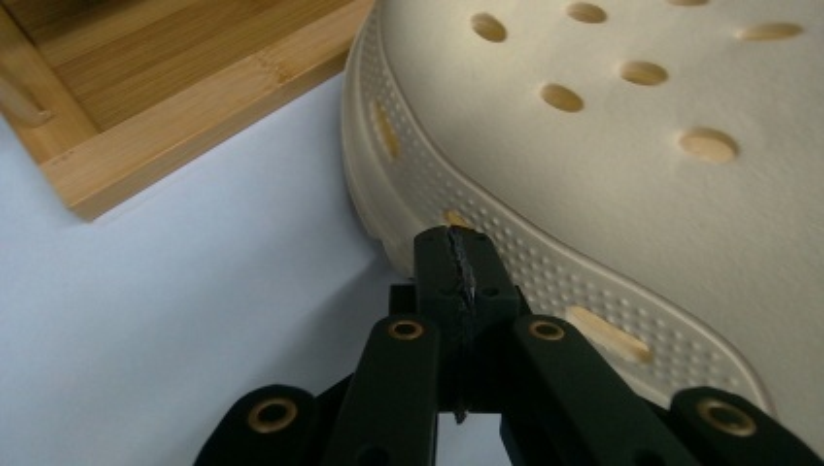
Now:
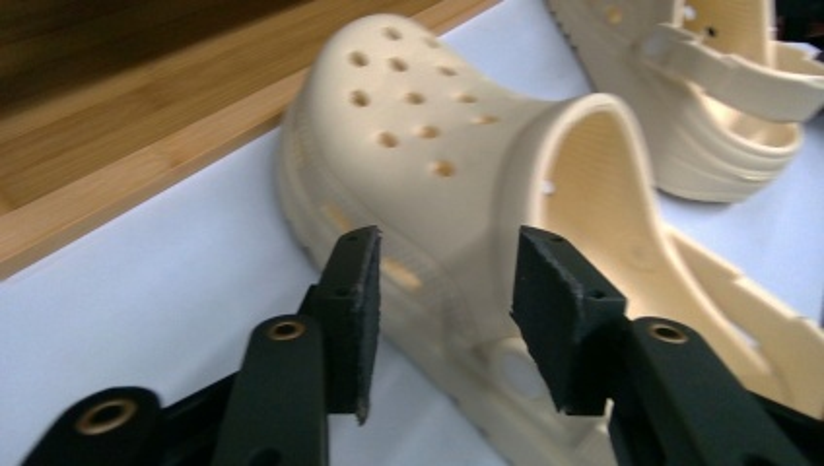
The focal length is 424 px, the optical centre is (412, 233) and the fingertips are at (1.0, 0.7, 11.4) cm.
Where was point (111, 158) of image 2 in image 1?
[208, 71]
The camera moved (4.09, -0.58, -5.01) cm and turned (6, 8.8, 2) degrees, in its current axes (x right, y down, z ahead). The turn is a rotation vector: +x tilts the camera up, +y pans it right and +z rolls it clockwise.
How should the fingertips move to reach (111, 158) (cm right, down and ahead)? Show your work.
In image 1: (208, 71)
Lens distortion: small
With the camera's turn undone = (208, 71) rotated by (-6, -8.8, -2) degrees = (124, 117)
Shift in y = 117 − 158 = -41 px
Pixels from centre = 117 − 233 = -116 px
Depth = (focal length × move down − pixels from centre × move ahead) / shift = (424 × (-0.58) − (-116) × (-5.01)) / (-41) = (-245.92 − 581.16) / (-41) = -827.08 / (-41) = 20.2 cm
Right of the camera ≈ -14.5 cm
Down from the camera ≈ -3.6 cm
From the fingertips = (right, down, depth) − fingertips = (-14.5, -3.6, 20.2) − (1.0, 0.7, 11.4) = (-15.5, -4.3, 8.8) cm
Between the fingers? no
